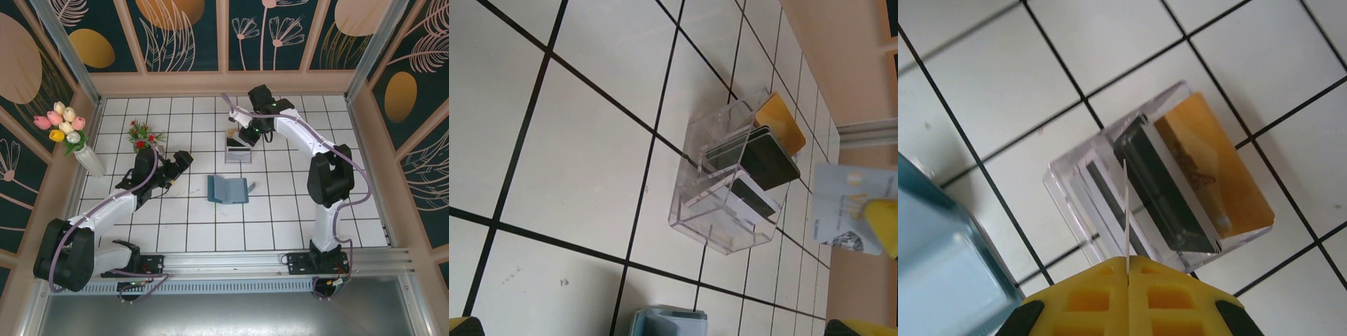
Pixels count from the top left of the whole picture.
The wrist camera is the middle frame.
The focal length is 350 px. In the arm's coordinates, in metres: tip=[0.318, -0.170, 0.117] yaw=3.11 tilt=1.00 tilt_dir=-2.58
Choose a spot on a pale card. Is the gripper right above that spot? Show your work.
Pale card: pixel (850, 210)
Spot straight below the gripper: (466, 285)
Gap right in the image ≈ 0.224 m
Gap up in the image ≈ 0.037 m
Image right, in the arm's axes = (cos(yaw), sin(yaw)) = (cos(3.11), sin(3.11)) = (-1.000, 0.032)
Image up, in the arm's axes = (-sin(yaw), cos(yaw)) = (-0.032, -1.000)
Move = gap right · image right + gap up · image up = 0.224 · (-1.000, 0.032) + 0.037 · (-0.032, -1.000) = (-0.225, -0.030) m
Goal = tip + move = (0.318, -0.170) + (-0.225, -0.030) = (0.093, -0.200) m
Length of the move = √((-0.225)² + (-0.030)²) = 0.227 m
Lined up (within 0.02 m)? 0.227 ≥ 0.02, so no
